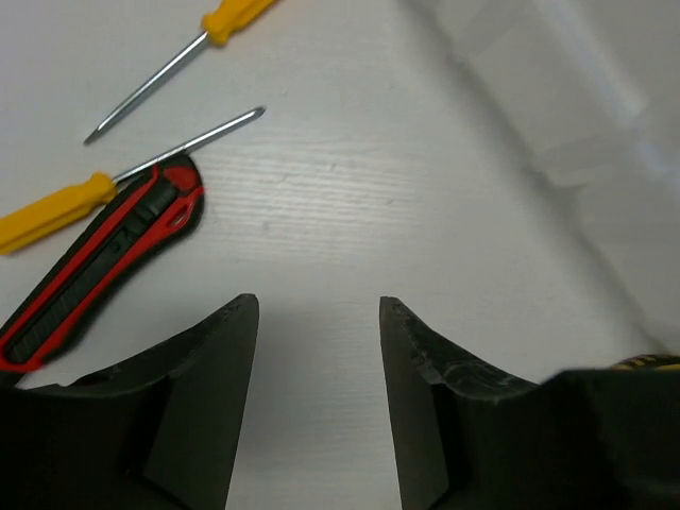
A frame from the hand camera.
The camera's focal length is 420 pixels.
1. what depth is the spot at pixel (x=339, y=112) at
Looking through the camera, the spot at pixel (x=339, y=112) is about 25.9cm away.
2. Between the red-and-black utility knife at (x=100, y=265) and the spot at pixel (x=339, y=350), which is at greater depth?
Comparing how far the red-and-black utility knife at (x=100, y=265) and the spot at pixel (x=339, y=350) are from the camera, the farther is the spot at pixel (x=339, y=350).
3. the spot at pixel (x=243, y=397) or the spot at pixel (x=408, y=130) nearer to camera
Comparing the spot at pixel (x=243, y=397) and the spot at pixel (x=408, y=130), the smaller distance from the camera belongs to the spot at pixel (x=243, y=397).
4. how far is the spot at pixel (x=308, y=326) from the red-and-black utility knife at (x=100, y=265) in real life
The vector from the red-and-black utility knife at (x=100, y=265) to the spot at pixel (x=308, y=326) has a length of 12.1cm.
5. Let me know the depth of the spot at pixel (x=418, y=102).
In this image, the depth of the spot at pixel (x=418, y=102) is roughly 26.8cm.
